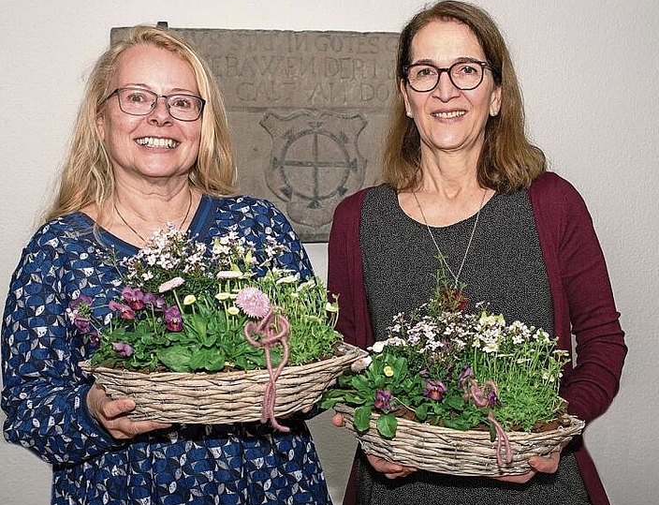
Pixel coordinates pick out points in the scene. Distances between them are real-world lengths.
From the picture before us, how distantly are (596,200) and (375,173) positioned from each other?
86 centimetres

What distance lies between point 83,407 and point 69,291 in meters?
0.23

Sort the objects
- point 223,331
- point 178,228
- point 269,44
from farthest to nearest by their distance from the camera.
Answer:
point 269,44
point 178,228
point 223,331

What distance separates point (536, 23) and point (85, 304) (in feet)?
7.86

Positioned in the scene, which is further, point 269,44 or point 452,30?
point 269,44

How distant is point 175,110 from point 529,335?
802mm

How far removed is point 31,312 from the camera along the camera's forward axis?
1.69 metres

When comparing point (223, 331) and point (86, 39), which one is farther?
point (86, 39)

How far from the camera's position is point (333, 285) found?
210 centimetres

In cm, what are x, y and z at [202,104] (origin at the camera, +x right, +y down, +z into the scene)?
(-26, -30, 189)

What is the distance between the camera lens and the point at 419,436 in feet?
5.11

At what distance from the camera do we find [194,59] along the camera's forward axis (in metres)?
1.88

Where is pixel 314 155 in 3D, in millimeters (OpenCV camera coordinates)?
(-52, -343, 3336)

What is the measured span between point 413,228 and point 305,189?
54.0 inches

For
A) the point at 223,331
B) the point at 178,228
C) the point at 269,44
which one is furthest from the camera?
the point at 269,44

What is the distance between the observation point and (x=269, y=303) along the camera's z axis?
4.84 feet

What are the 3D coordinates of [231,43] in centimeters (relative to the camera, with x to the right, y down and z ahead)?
(-34, -73, 327)

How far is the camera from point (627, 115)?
351cm

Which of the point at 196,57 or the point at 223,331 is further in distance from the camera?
the point at 196,57

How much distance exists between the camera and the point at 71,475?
174cm

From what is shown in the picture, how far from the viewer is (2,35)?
329cm

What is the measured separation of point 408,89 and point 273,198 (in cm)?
138

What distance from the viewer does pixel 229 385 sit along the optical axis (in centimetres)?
142
